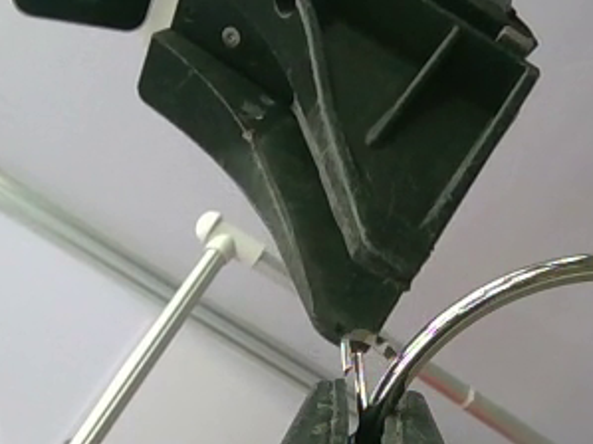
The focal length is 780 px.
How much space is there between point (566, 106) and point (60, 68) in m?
0.561

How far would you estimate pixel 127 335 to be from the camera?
979 millimetres

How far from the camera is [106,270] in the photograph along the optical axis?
1032 millimetres

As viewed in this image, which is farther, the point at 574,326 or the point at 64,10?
the point at 574,326

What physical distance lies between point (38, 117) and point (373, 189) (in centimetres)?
88.5

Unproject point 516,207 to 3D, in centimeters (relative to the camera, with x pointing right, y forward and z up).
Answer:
(24.0, 83.6, 1.6)

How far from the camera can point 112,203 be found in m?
1.017

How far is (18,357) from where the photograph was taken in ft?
2.933

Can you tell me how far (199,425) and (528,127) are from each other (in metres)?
0.520

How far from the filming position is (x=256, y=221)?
0.960m

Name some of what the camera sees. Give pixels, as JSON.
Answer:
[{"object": "keyring", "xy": [572, 284]}]

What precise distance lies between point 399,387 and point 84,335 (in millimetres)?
872

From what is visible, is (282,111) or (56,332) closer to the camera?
(282,111)

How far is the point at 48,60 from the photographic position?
933mm

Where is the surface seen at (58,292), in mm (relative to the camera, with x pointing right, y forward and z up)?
(-289, 978, -88)

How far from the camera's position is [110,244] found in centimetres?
104.6

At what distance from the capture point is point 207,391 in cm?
98.5

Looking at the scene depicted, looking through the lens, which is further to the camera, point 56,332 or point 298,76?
point 56,332
